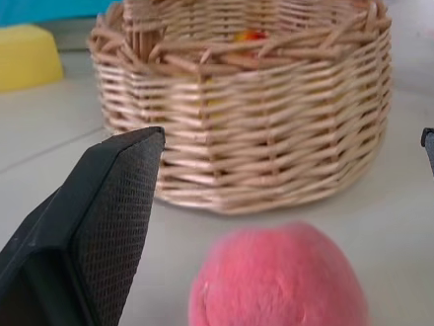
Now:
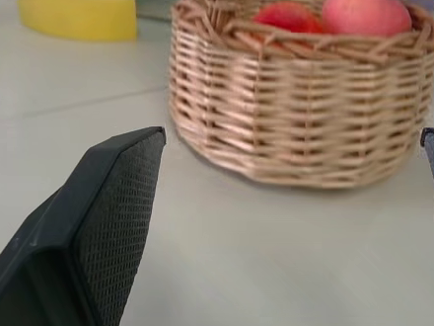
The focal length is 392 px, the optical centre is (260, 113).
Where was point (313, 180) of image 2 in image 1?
[288, 198]
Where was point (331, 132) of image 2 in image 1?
[298, 143]
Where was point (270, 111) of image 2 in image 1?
[225, 135]
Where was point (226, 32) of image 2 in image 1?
[153, 58]
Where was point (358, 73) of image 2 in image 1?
[313, 73]
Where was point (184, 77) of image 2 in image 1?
[120, 116]
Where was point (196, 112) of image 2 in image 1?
hidden
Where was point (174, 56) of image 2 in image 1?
[102, 95]
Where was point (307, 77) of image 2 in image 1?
[257, 90]
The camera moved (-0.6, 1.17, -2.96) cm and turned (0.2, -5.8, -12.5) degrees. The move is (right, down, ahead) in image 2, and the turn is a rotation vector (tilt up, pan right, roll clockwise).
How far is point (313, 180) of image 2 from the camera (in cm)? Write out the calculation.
Same point in image 1: (288, 198)
Lens distortion: small
Without the rotation = (288, 198) rotated by (-0.2, 5.8, 12.5) degrees = (308, 209)
Disparity in y = 209 − 180 = 29 px
Pixels from centre = 209 − 113 = 96 px
Depth = (focal length × move down − pixels from centre × move ahead) ÷ disparity = (392 × 1.17 − 96 × (-2.96)) ÷ 29 = (458.64 − (-284.16)) ÷ 29 = 742.8 ÷ 29 = 25.6 cm
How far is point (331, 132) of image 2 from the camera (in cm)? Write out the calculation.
Same point in image 1: (298, 143)
Lens distortion: small
Without the rotation = (298, 143) rotated by (-0.2, 5.8, 12.5) degrees = (331, 157)
Disparity in y = 157 − 132 = 25 px
Pixels from centre = 157 − 113 = 44 px
Depth = (focal length × move down − pixels from centre × move ahead) ÷ disparity = (392 × 1.17 − 44 × (-2.96)) ÷ 25 = (458.64 − (-130.24)) ÷ 25 = 588.88 ÷ 25 = 23.6 cm
